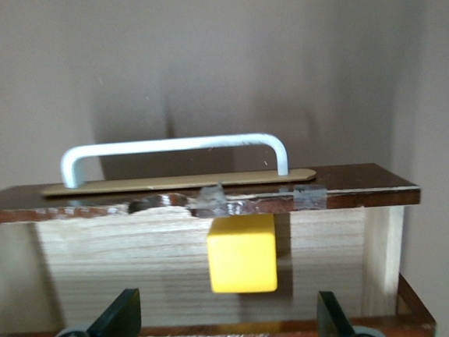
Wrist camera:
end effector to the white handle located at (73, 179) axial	3 inches
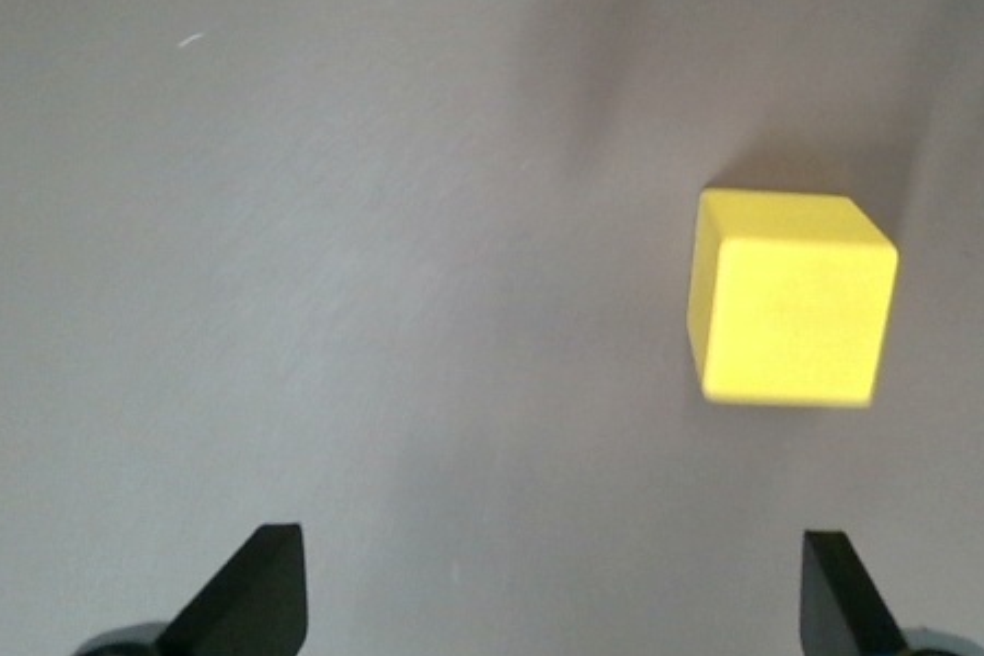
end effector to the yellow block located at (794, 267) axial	3 inches
